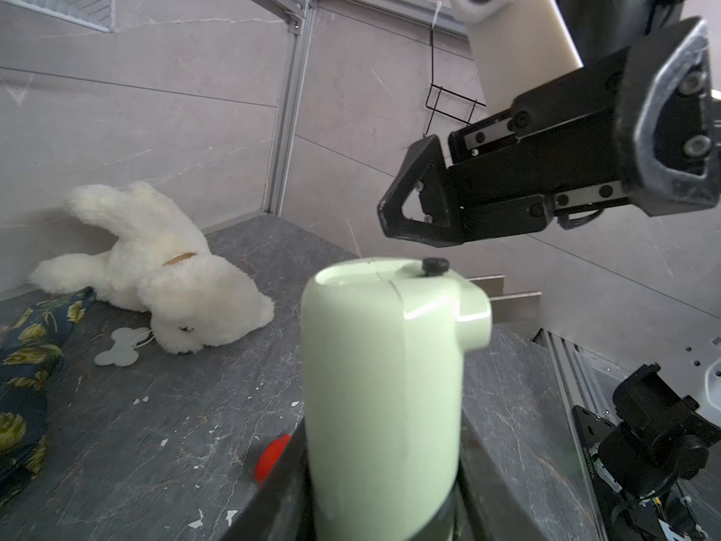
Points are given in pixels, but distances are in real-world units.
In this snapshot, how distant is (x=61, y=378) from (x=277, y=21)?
0.664 m

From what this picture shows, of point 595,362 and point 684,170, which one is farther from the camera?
point 595,362

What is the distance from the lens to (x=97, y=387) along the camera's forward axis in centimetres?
32.7

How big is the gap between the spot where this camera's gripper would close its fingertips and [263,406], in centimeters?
29.9

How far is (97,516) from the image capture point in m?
0.251

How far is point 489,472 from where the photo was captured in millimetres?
72

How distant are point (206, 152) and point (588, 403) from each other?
83.3 centimetres

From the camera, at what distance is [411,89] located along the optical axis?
637 mm

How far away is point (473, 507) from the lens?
2.67 inches

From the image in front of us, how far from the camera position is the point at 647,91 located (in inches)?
3.52

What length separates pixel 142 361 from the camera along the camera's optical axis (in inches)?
14.25

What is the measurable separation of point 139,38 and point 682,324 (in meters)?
1.074

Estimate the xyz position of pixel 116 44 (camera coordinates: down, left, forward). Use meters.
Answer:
(-0.274, 0.315, 0.407)

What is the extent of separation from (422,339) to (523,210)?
126 mm

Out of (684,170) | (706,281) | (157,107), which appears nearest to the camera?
(684,170)

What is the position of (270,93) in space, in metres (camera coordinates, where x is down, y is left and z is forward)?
(-0.376, 0.200, 0.687)

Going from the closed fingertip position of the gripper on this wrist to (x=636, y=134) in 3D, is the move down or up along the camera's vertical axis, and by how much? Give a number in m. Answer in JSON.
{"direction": "up", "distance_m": 0.089}

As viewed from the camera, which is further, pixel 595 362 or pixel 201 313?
pixel 595 362

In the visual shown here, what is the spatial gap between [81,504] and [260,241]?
0.455 m

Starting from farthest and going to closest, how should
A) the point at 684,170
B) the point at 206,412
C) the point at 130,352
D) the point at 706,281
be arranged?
the point at 706,281 > the point at 130,352 > the point at 206,412 > the point at 684,170

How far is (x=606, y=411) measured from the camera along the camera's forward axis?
0.509m

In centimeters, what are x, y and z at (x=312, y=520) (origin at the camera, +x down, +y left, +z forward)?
(5.5, 1.1, 7.5)

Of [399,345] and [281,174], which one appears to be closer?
[399,345]

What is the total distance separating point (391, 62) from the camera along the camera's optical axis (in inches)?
24.99

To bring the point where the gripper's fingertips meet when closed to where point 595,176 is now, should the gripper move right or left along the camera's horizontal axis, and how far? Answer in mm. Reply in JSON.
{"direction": "right", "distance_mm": 98}

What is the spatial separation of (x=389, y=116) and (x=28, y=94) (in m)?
0.557

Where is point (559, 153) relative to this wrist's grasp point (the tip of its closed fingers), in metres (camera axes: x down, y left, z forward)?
(-0.098, -0.087, 0.038)
